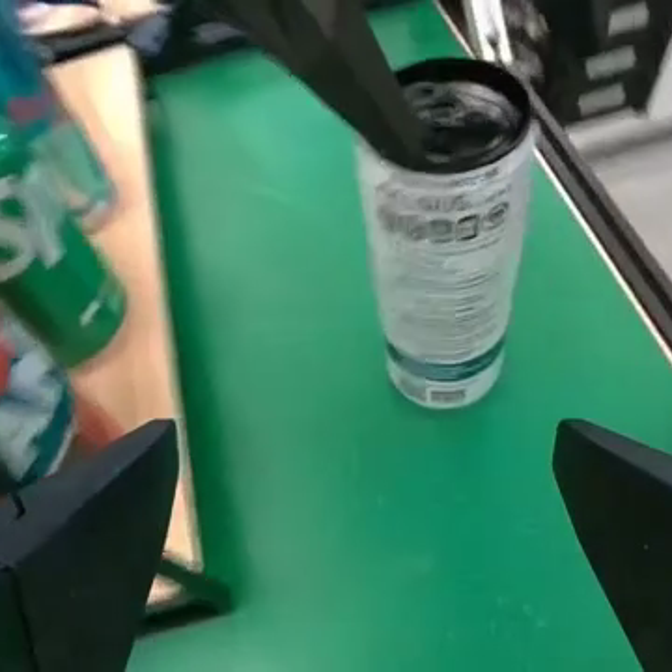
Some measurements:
How far away is the white-and-blue beverage can at (445, 243) from the hand's fingertips? Round it.
4 in
